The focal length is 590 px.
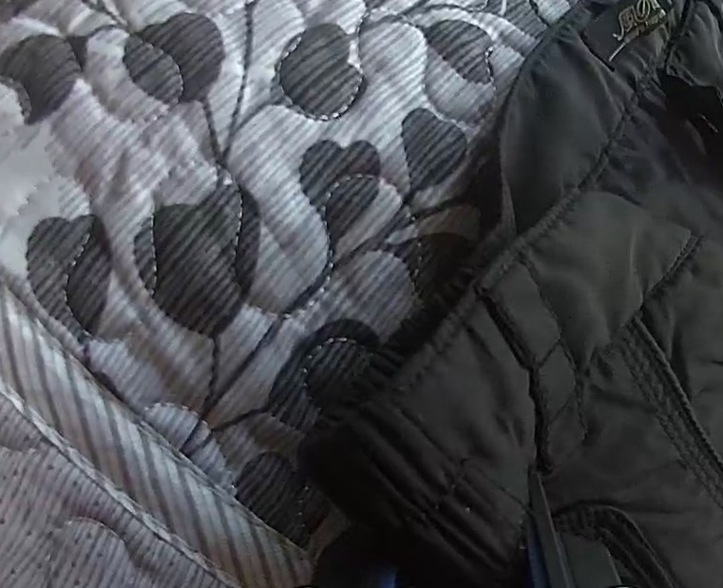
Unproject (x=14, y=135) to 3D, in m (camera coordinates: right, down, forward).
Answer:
(-0.071, -0.032, 0.099)

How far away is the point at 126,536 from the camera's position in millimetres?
98

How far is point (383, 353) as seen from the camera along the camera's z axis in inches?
4.12

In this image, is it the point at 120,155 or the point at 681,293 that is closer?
the point at 120,155

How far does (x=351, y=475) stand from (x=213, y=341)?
0.04 metres

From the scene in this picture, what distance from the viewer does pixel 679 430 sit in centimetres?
12.6

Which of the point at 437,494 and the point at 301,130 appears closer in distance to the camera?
the point at 437,494

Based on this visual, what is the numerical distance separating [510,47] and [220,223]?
0.315ft

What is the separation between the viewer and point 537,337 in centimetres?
10.8

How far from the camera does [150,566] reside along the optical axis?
0.10 meters

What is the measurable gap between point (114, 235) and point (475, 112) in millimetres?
89

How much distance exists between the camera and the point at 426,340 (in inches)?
3.98

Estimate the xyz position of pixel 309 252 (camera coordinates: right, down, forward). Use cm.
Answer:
(-1.1, -0.8, 11.7)

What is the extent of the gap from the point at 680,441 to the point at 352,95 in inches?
4.52

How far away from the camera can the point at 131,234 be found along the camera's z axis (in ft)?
0.35

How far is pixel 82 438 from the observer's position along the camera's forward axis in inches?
3.85

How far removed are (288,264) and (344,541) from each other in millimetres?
54

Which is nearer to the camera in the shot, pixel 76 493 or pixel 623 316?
pixel 76 493

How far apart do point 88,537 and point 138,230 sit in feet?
0.19

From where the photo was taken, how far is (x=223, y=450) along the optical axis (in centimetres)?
10.8

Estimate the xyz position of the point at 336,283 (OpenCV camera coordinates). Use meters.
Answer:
(-0.005, -0.002, 0.118)
